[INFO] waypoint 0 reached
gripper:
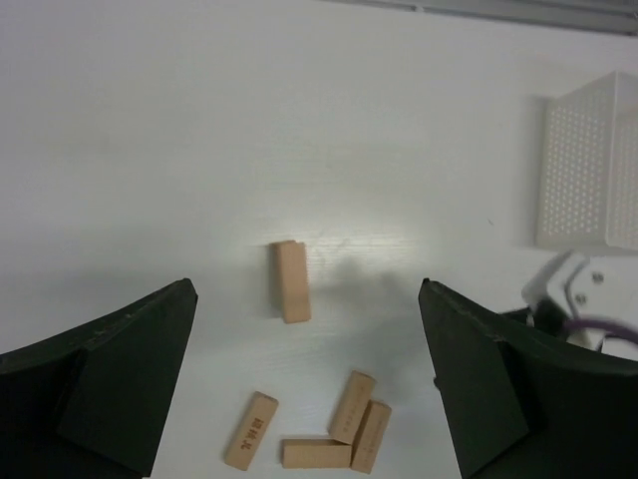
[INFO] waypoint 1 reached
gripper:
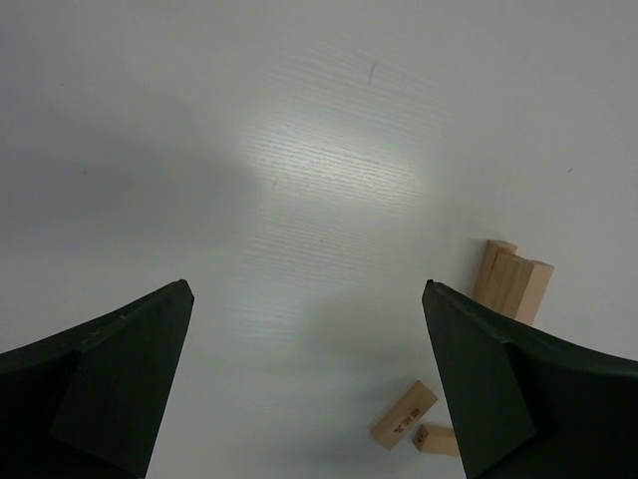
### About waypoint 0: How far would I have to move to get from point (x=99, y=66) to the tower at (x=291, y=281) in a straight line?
29.1 cm

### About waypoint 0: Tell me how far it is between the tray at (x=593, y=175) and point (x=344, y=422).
39.4 cm

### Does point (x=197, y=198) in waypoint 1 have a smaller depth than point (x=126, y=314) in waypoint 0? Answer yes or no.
no

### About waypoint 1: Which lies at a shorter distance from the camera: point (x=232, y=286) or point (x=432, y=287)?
point (x=432, y=287)

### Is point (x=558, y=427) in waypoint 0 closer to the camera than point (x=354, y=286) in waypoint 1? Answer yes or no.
yes

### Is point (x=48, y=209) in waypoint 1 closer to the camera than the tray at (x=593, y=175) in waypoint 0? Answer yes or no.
yes

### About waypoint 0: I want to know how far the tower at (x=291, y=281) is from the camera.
38.1 cm

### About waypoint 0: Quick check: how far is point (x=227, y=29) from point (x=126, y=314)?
40.6 cm

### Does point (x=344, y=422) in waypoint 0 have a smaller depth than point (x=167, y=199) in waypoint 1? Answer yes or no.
no

